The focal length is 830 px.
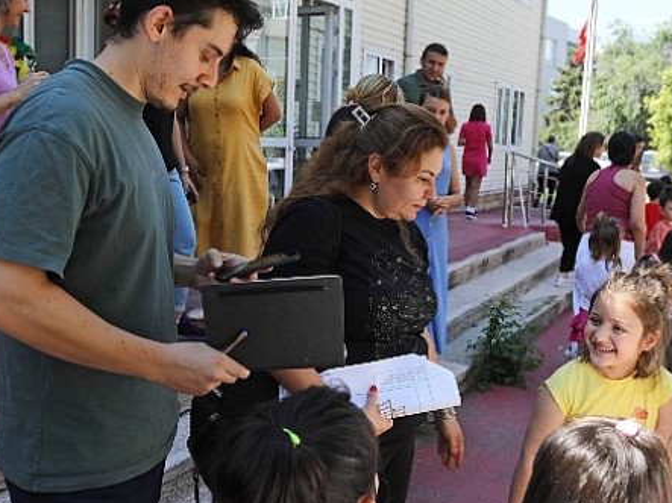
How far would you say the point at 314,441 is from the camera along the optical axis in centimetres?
146

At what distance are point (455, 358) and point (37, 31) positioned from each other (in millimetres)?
3812

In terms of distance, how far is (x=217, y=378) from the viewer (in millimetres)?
1408

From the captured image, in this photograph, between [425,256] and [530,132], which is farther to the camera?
[530,132]

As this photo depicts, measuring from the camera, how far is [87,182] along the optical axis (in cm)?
139

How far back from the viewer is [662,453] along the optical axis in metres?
1.85

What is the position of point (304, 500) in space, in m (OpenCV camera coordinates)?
(-0.05, 0.42, 1.40)

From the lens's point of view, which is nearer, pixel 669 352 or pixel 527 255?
pixel 669 352

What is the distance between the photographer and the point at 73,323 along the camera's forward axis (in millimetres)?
1340

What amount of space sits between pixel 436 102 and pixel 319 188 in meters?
2.90

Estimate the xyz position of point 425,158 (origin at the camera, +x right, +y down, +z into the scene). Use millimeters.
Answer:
(243, -253, 2251)

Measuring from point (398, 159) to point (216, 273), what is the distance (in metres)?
0.66

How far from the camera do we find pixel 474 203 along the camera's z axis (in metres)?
13.1

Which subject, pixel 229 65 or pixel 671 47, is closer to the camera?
pixel 229 65

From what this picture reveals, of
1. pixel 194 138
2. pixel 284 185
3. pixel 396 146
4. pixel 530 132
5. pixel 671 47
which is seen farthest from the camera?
pixel 671 47

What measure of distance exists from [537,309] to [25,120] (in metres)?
6.68

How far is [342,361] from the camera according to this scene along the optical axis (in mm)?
1622

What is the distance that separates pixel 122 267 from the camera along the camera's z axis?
1.50m

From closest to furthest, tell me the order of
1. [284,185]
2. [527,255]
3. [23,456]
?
[23,456] < [284,185] < [527,255]

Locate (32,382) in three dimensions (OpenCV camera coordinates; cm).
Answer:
(-55, 24, 150)

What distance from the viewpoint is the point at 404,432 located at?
2.32m

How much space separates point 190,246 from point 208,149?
635mm

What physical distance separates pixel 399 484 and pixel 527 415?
9.58 feet
